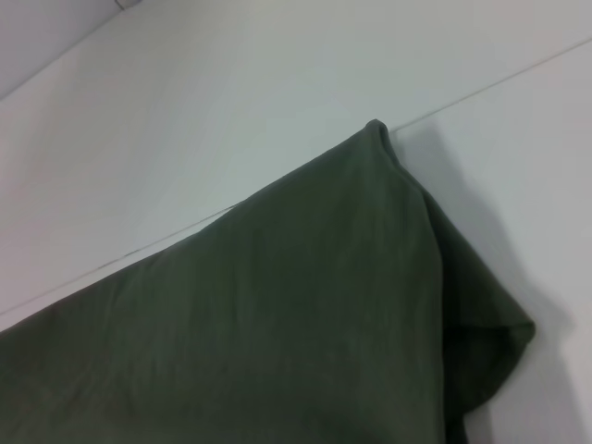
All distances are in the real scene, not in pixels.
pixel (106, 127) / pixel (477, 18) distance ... 18.0 inches
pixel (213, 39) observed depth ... 25.1 inches
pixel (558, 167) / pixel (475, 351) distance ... 3.9 inches
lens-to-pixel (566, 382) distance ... 8.2 inches
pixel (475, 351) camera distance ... 9.2 inches
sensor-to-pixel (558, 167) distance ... 10.5 inches
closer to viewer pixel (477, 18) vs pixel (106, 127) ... pixel (477, 18)
